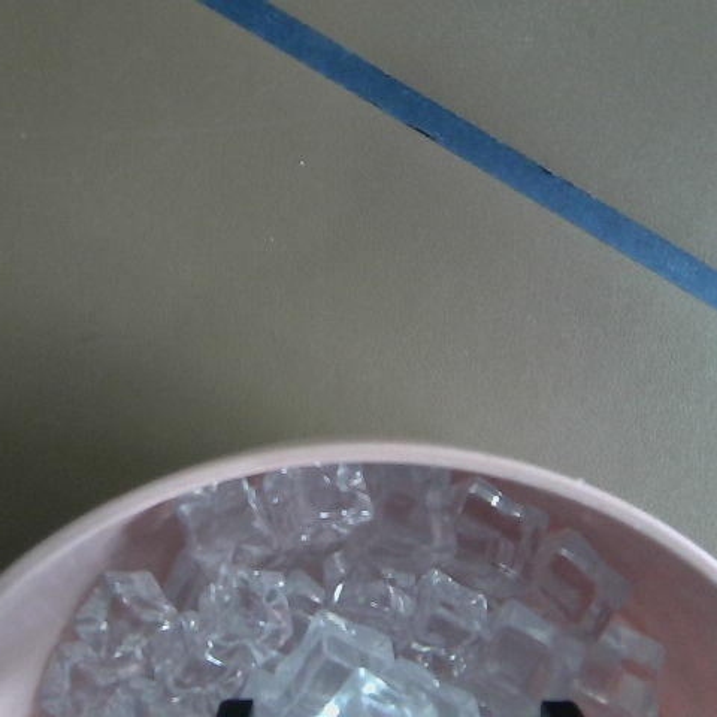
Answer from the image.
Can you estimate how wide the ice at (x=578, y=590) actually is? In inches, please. Approx. 1.0 inches
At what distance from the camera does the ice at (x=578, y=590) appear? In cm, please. Approx. 17.6 centimetres
